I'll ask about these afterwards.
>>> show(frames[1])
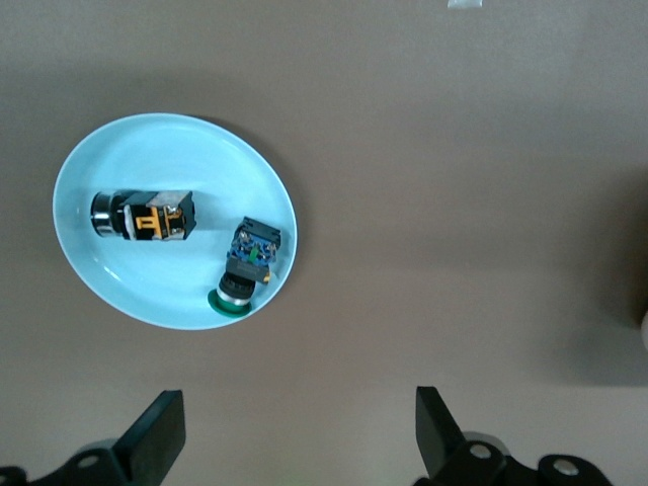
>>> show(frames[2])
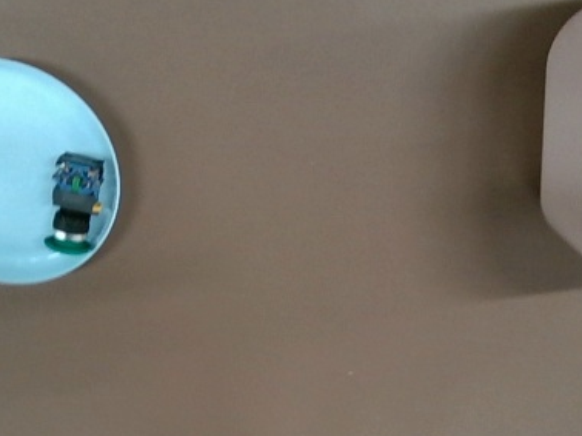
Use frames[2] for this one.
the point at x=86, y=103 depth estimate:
46.8 cm
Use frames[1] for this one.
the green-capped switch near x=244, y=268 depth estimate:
31.2 cm
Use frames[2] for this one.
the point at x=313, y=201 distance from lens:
52.3 cm
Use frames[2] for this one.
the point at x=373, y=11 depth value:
47.7 cm
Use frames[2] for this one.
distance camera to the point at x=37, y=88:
46.7 cm
